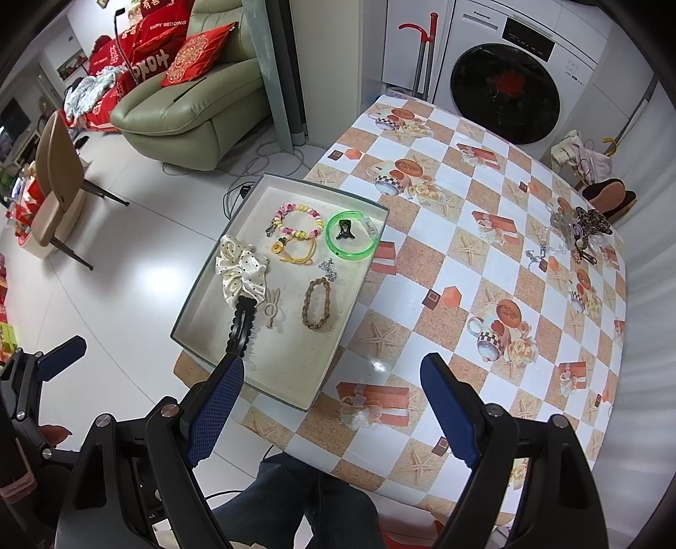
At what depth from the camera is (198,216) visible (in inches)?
42.50

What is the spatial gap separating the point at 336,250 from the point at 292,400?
0.675 ft

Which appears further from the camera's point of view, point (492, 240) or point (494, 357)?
point (492, 240)

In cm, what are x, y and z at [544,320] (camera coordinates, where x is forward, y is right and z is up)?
(32.2, 35.4, -5.3)

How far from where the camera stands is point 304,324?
0.334 meters

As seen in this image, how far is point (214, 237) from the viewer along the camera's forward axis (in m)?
1.037

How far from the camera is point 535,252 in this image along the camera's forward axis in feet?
1.180

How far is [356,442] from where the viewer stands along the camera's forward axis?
28.7cm

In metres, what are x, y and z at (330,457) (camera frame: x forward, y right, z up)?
(0.279, -0.001, -0.214)

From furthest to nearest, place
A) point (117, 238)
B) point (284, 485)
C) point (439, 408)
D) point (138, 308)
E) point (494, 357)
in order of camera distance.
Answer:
point (117, 238), point (138, 308), point (284, 485), point (494, 357), point (439, 408)

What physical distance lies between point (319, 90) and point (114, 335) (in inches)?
57.29

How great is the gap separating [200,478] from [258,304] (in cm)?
93.2

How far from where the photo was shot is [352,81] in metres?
0.751

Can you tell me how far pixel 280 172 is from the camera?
113.3 centimetres

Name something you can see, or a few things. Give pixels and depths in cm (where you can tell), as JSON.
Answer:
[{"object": "table", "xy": [464, 261], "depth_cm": 35.9}, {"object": "grey tray", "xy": [199, 295], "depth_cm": 33.6}, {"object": "washing machine", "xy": [507, 85]}]

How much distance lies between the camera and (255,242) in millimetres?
374

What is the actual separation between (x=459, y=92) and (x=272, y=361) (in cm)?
120.5

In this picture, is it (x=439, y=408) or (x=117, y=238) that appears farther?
(x=117, y=238)
